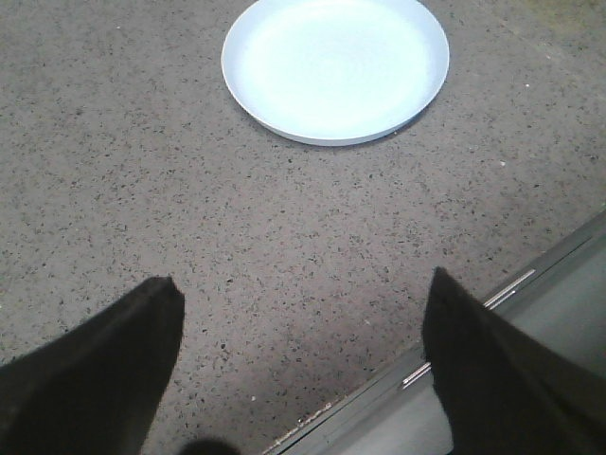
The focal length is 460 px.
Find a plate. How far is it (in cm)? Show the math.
Location: (329, 71)
Opposite edges: (222, 72), (446, 72)
Span in pixels = 446 - 222 = 224 px
Physical span ≈ 17.7 cm
Depth = focal length × physical span / span in pixels = 460 × 17.7 / 224 = 36.3 cm
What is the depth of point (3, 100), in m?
0.398
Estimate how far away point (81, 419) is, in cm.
7.6
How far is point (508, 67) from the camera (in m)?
0.388
